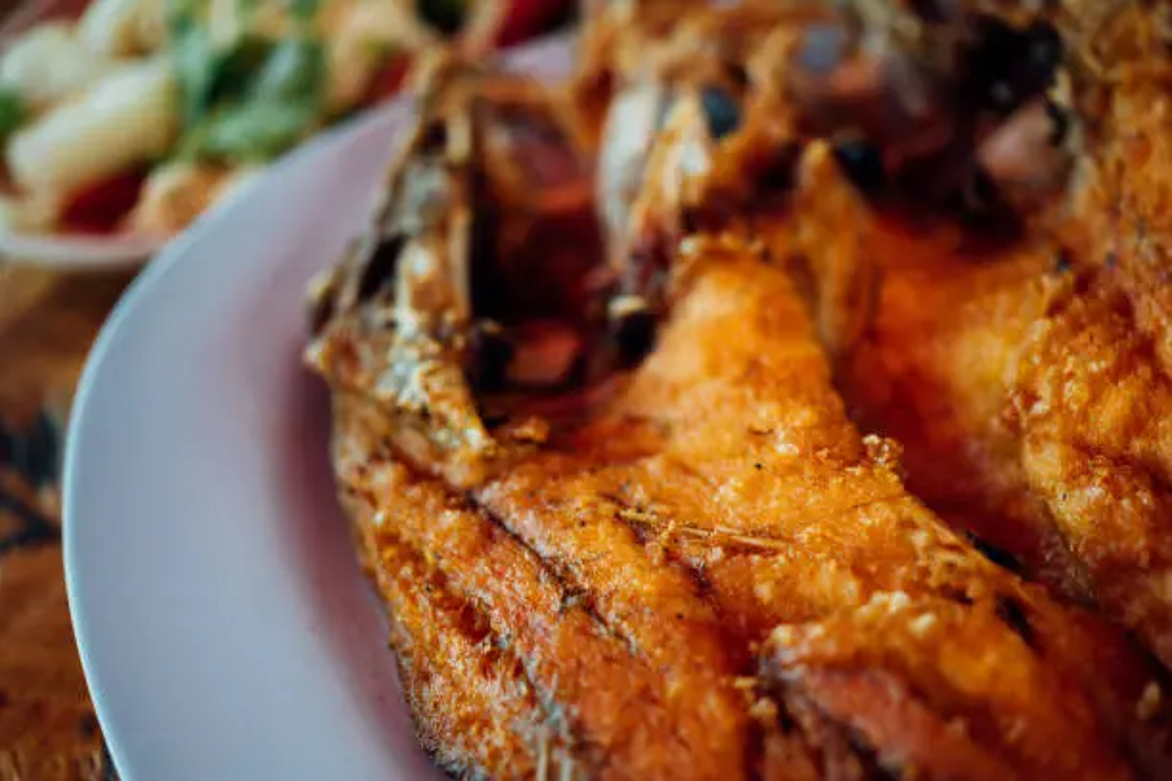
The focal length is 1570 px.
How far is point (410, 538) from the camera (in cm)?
26.9
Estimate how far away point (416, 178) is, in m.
0.32
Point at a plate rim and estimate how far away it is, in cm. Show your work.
Location: (108, 343)
Edge pixels: (73, 636), (539, 39)
Apparent size = √((539 - 73)² + (636 - 39)²) = 757 px
True size ≈ 15.4 cm
Depth = focal length · true size / apparent size = 1570 · 15.4 / 757 = 31.9 cm
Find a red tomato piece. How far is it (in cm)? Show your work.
Location: (104, 203)
Edge pixels: (66, 228), (144, 178)
Apparent size = √((144 - 66)² + (228 - 178)²) = 93 px
True size ≈ 2.4 cm
Depth = focal length · true size / apparent size = 1570 · 2.4 / 93 = 40.5 cm
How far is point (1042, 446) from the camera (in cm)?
26.1
